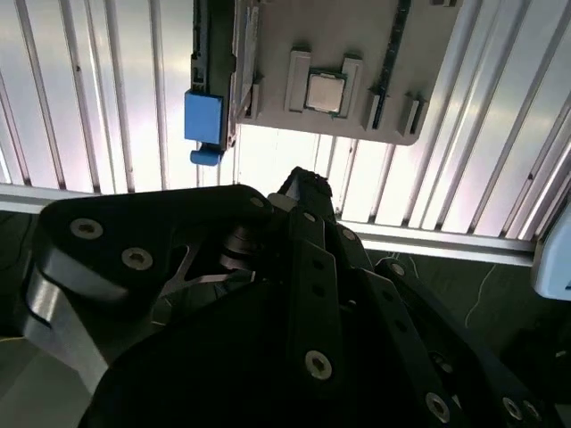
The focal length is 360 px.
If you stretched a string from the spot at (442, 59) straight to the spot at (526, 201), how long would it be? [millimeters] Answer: 200 mm
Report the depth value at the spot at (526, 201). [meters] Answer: 0.398 m
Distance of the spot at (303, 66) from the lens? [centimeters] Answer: 31.7 cm
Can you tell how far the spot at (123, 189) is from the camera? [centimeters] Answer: 40.6 cm
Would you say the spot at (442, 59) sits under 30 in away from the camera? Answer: yep
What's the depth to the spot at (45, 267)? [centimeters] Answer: 6.8 cm
